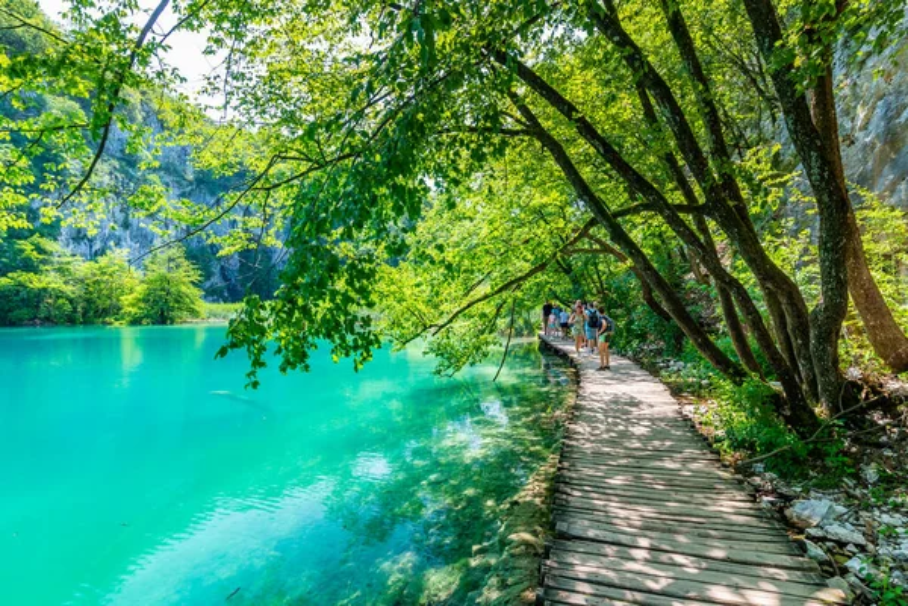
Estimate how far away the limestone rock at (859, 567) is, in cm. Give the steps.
Edge pixels: (852, 557), (869, 577)
Actual size ~ 22.4 cm
Apparent size = sqrt((869 - 852)**2 + (577 - 557)**2) = 26 px
Focal length ~ 470 px
Depth = focal length * actual size / apparent size = 470 * 22.4 / 26 = 404.9 cm
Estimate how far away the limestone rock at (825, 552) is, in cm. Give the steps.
Edge pixels: (805, 550), (848, 557)
Actual size ~ 38.9 cm
Apparent size = sqrt((848 - 805)**2 + (557 - 550)**2) = 44 px
Depth = focal length * actual size / apparent size = 470 * 38.9 / 44 = 415.5 cm
